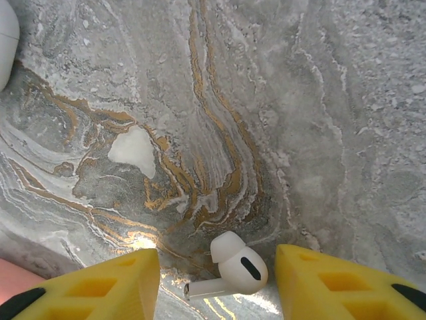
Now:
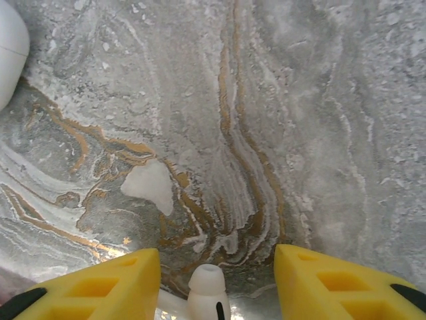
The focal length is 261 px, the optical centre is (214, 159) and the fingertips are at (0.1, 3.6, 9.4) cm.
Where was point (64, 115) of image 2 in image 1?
[54, 92]
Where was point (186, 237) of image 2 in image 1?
[169, 198]
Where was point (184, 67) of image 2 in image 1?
[156, 35]
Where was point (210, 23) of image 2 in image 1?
out of view
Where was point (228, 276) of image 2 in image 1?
[211, 235]
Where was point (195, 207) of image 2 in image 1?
[175, 169]
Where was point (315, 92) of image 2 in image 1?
[284, 45]
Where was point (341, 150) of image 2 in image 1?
[315, 102]
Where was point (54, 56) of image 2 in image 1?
[42, 38]
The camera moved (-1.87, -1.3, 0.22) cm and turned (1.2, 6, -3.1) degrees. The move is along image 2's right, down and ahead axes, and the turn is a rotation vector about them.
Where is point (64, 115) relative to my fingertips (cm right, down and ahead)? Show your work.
Same point in image 1: (54, 92)
Lens distortion: small
Without the rotation = (54, 92) rotated by (-1.2, -6, 3.1) degrees = (19, 83)
Disparity in x = 19 - 64 = -45 px
Pixels from centre = 19 - 214 = -195 px
Depth = (focal length × move right - pixels from centre × move ahead) / disparity = (261 × (-1.87) - (-195) × 0.22) / (-45) = (-488.07 - (-42.9)) / (-45) = -445.17 / (-45) = 9.9 cm
Right of the camera = (x - centre x) × depth / focal length = (64 - 214) × 9.9 / 261 = -5.7 cm
Down from the camera = (y - centre y) × depth / focal length = (115 - 159) × 9.9 / 261 = -1.7 cm
From the fingertips = (right, down, depth) - fingertips = (-5.7, -1.7, 9.9) - (0.1, 3.6, 9.4) = (-5.8, -5.3, 0.5) cm
Between the fingers? no
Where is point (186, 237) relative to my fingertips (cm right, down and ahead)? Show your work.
Same point in image 1: (169, 198)
Lens distortion: small
Without the rotation = (169, 198) rotated by (-1.2, -6, 3.1) degrees = (138, 201)
Disparity in x = 138 - 186 = -48 px
Pixels from centre = 138 - 214 = -76 px
Depth = (focal length × move right - pixels from centre × move ahead) / disparity = (261 × (-1.87) - (-76) × 0.22) / (-48) = (-488.07 - (-16.72)) / (-48) = -471.35 / (-48) = 9.8 cm
Right of the camera = (x - centre x) × depth / focal length = (186 - 214) × 9.8 / 261 = -1.1 cm
Down from the camera = (y - centre y) × depth / focal length = (237 - 159) × 9.8 / 261 = 2.9 cm
From the fingertips = (right, down, depth) - fingertips = (-1.1, 2.9, 9.8) - (0.1, 3.6, 9.4) = (-1.2, -0.7, 0.4) cm
Between the fingers? maybe
